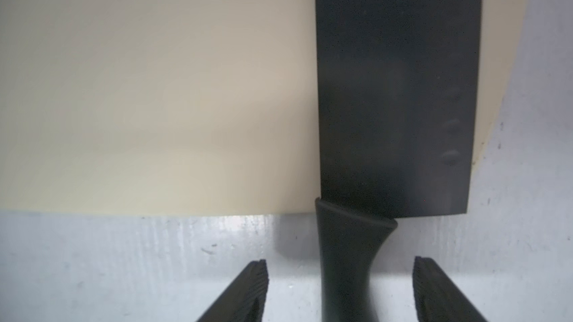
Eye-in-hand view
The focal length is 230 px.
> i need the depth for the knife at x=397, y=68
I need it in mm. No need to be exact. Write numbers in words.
ninety-two millimetres
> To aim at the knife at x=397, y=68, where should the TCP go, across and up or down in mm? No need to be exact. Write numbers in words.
right twenty-nine millimetres; up sixty-nine millimetres
